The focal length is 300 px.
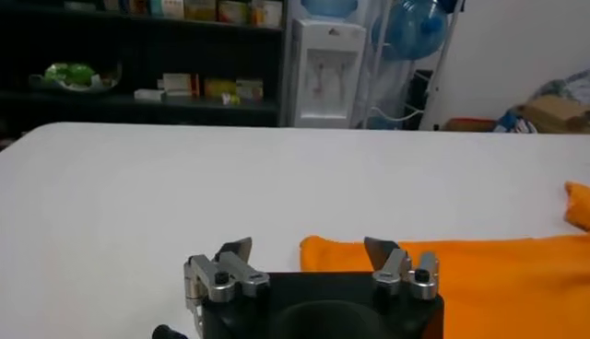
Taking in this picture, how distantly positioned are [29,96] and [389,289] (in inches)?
71.39

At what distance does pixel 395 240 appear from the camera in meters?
0.291

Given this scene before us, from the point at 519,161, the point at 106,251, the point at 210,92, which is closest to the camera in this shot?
the point at 106,251

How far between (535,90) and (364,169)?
2258mm

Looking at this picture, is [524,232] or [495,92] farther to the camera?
[495,92]

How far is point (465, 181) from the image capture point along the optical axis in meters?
0.399

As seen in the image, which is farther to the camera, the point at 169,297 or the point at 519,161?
the point at 519,161

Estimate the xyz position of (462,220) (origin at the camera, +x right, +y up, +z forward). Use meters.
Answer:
(0.180, -0.054, 0.328)

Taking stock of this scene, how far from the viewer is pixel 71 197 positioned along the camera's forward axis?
298 mm

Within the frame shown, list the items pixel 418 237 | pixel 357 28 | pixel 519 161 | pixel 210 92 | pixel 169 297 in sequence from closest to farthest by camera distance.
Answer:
pixel 169 297 → pixel 418 237 → pixel 519 161 → pixel 357 28 → pixel 210 92

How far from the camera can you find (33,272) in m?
0.224

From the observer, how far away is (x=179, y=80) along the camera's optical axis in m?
1.578

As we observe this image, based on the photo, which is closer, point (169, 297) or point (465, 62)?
point (169, 297)

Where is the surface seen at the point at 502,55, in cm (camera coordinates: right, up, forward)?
(127.7, 71.4, 185.9)

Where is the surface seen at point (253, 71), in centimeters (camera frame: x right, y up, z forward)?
(-24.2, 55.1, 167.5)

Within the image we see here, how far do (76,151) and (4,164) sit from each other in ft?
0.221

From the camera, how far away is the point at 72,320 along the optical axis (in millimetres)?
196

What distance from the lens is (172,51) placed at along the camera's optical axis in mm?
1578

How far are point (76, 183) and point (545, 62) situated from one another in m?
2.515

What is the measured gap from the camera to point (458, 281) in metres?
0.250

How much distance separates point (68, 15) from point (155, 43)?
1.192ft

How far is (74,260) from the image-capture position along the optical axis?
0.775 feet

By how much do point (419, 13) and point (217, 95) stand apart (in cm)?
106.3
